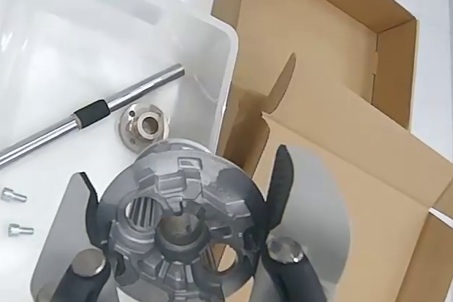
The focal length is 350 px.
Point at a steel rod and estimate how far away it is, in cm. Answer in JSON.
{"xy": [86, 115], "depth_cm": 36.3}
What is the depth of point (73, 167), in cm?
37.0
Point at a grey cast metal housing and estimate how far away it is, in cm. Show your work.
Location: (177, 229)
Opposite edges: (126, 168), (237, 289)
Apparent span = √((237 − 126)² + (289 − 168)²) = 164 px
Real span ≈ 5.3 cm
Depth = focal length × real span ÷ apparent span = 350 × 5.3 ÷ 164 = 11.3 cm
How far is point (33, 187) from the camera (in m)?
0.353
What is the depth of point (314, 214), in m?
0.096
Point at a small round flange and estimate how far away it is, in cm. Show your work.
Location: (141, 123)
Opposite edges: (119, 138), (163, 113)
Apparent span = √((163 − 119)² + (138 − 113)²) = 51 px
Real span ≈ 5.4 cm
Depth = focal length × real span ÷ apparent span = 350 × 5.4 ÷ 51 = 37.1 cm
